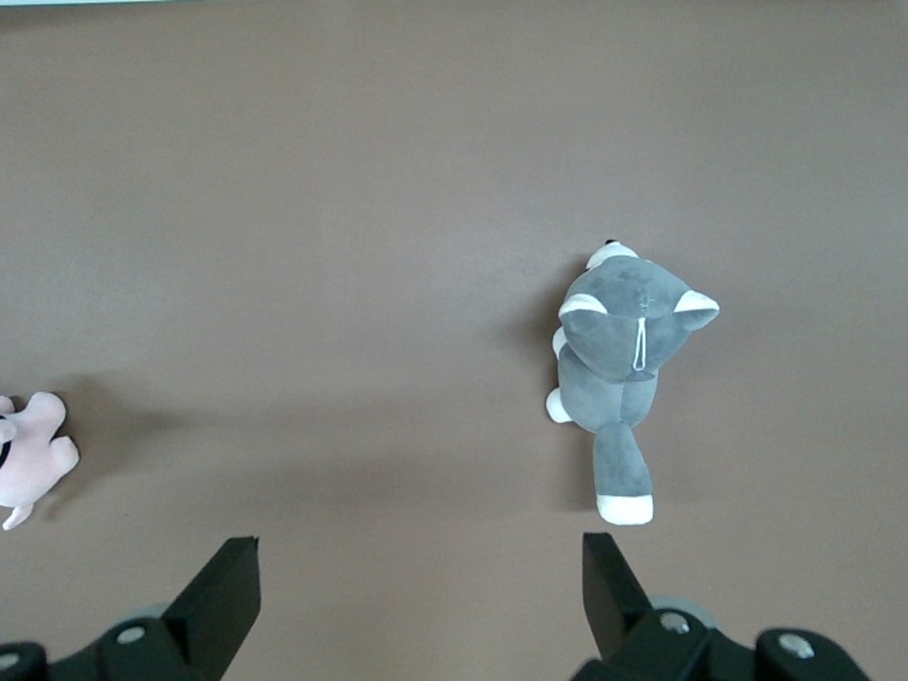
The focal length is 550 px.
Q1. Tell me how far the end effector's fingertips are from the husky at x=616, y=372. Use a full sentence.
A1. Distance from the claw tips to the husky at x=616, y=372 is estimated at 0.37 meters.

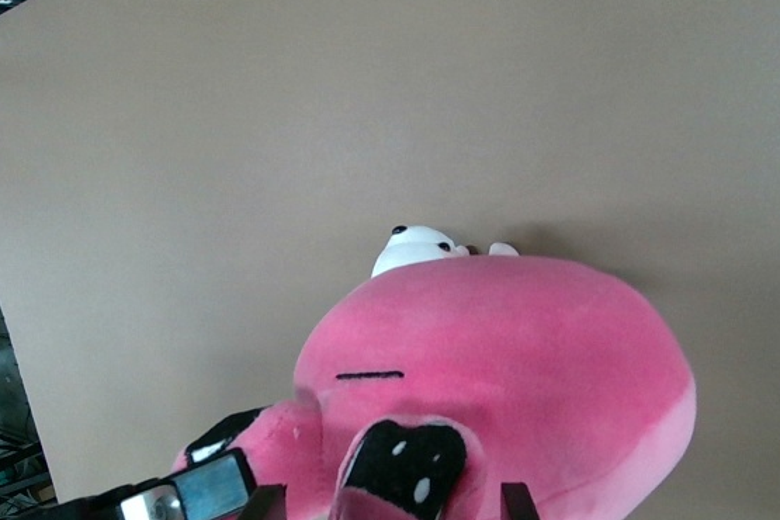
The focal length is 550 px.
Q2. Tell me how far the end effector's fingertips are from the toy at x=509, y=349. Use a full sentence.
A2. Distance from the claw tips to the toy at x=509, y=349 is estimated at 0.08 meters.

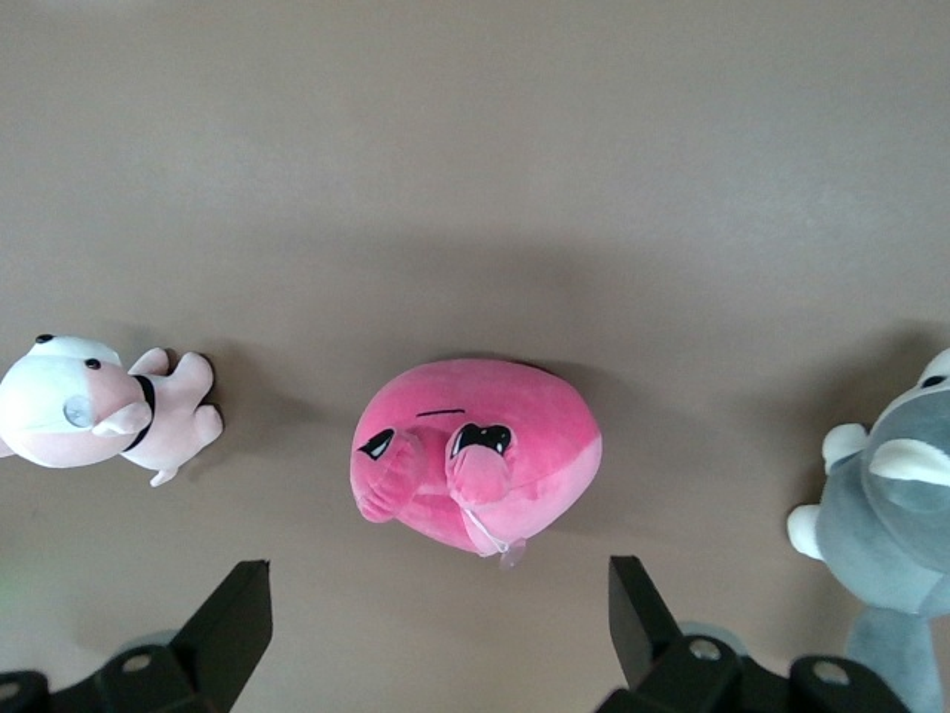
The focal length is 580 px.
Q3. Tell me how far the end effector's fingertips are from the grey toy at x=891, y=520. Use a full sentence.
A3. Distance from the claw tips to the grey toy at x=891, y=520 is estimated at 0.30 meters.

